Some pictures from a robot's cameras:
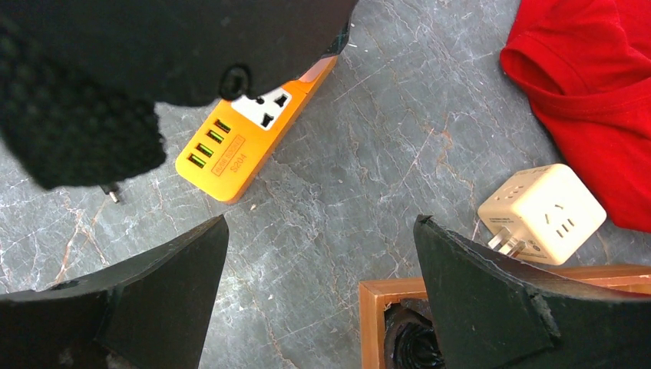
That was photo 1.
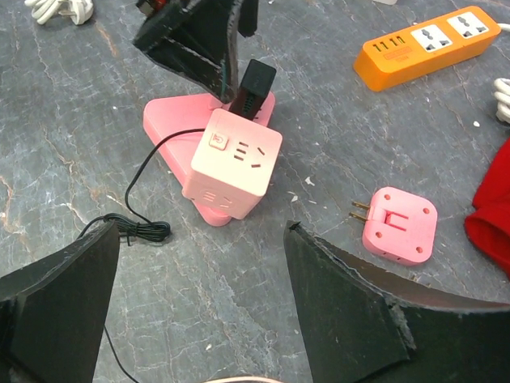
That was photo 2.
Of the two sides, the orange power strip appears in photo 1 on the left.
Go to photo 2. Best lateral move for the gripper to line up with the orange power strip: right.
